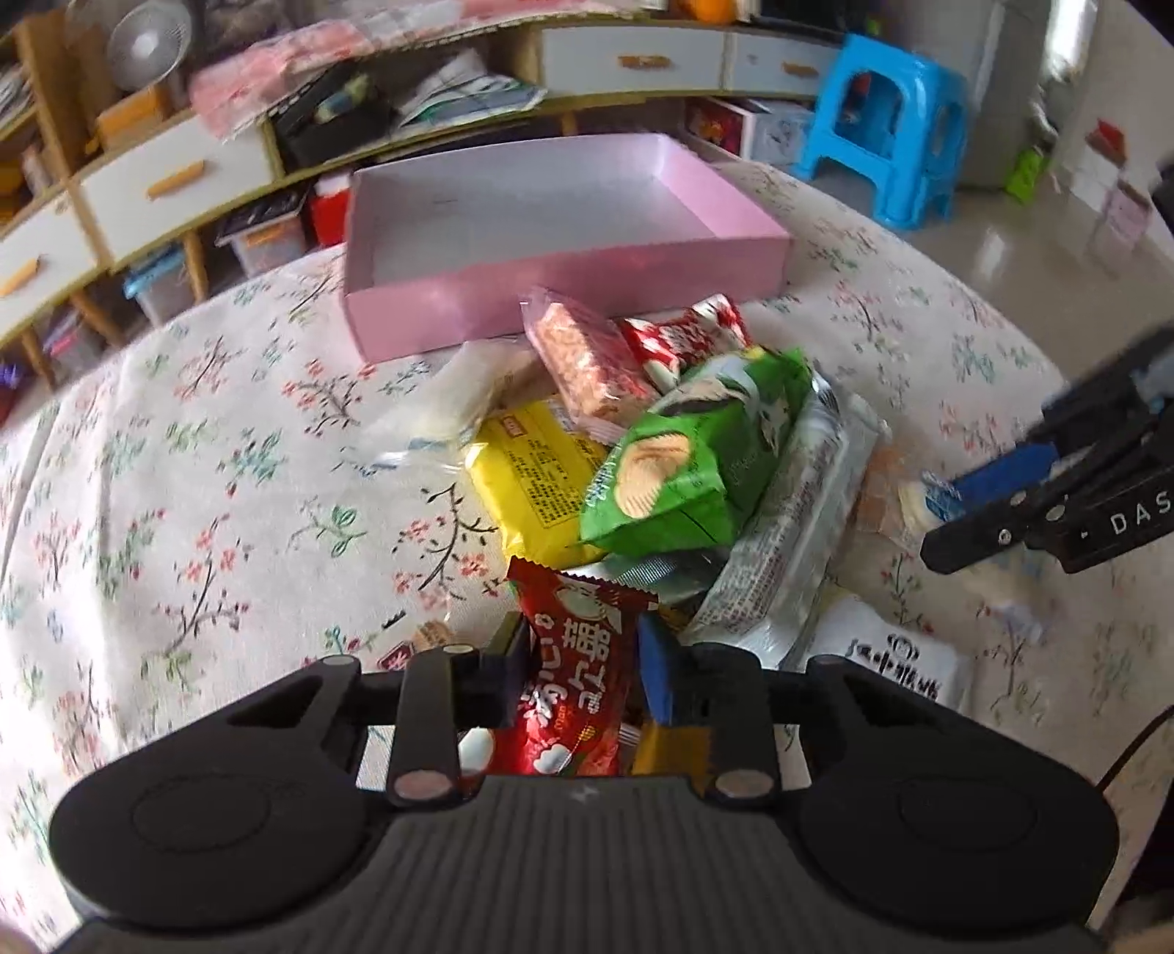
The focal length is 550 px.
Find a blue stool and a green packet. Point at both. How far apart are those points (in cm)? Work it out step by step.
Blue stool: at (907, 137), depth ≈ 89.3 cm
Green packet: at (682, 481), depth ≈ 15.3 cm
Offset across the image ≈ 110.8 cm
Depth offset = 89.3 - 15.3 = 74.0 cm
Total distance = √(offset across the image² + depth offset²) = √(110.8² + 74.0²) = 133.2 cm
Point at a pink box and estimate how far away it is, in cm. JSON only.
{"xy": [625, 223], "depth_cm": 35.7}
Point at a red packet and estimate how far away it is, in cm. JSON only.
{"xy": [711, 329], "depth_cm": 25.3}
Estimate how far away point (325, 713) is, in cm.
7.4
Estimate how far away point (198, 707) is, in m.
0.16
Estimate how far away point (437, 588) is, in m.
0.20
